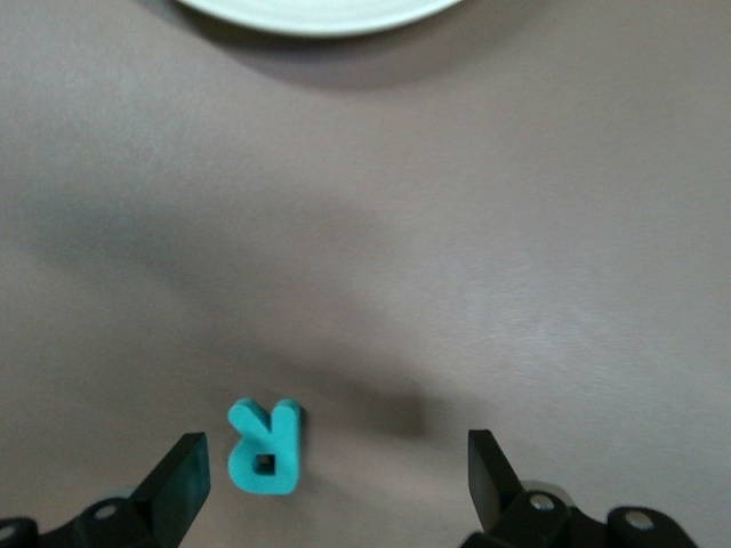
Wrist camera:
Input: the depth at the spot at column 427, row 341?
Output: 17.3 cm
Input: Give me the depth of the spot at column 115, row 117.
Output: 17.0 cm
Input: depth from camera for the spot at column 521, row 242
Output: 17.3 cm
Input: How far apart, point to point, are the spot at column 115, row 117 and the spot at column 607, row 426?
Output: 22.8 cm
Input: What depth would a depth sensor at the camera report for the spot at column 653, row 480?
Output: 17.5 cm
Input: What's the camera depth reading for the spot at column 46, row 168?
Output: 17.0 cm
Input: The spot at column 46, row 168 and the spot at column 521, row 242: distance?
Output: 18.7 cm
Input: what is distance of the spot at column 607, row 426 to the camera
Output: 17.5 cm
